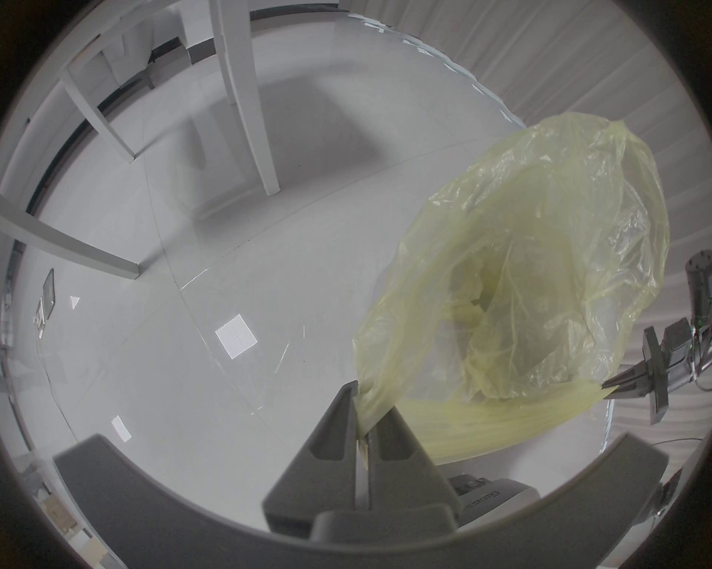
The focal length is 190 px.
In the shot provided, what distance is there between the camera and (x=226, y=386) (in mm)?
260

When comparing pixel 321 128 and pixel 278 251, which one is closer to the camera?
pixel 278 251

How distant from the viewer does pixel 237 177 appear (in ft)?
1.037

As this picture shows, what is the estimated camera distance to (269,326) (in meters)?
0.291

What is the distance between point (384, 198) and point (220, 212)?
32.0 cm

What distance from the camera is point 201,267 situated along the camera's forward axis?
0.281 meters

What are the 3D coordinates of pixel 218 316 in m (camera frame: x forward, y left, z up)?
(0.276, 0.225, -0.053)

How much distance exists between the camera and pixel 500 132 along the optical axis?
1.777 ft

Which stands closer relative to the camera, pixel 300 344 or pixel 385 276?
pixel 300 344

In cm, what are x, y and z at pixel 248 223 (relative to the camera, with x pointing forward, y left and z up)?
(30.9, 19.0, 11.0)

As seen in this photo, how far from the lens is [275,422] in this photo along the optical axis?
10.48 inches

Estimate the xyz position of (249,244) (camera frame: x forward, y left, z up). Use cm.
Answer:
(30.4, 18.2, 7.0)

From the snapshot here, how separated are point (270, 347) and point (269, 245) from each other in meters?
0.171

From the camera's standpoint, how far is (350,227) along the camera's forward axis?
1.124 ft

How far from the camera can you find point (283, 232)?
318mm

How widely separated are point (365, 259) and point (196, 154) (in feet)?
1.508

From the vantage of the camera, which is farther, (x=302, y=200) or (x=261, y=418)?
(x=302, y=200)

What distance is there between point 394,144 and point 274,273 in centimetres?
40.6

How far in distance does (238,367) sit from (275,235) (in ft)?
0.758

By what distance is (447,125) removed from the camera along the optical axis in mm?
462

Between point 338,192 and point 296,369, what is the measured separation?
0.327 meters
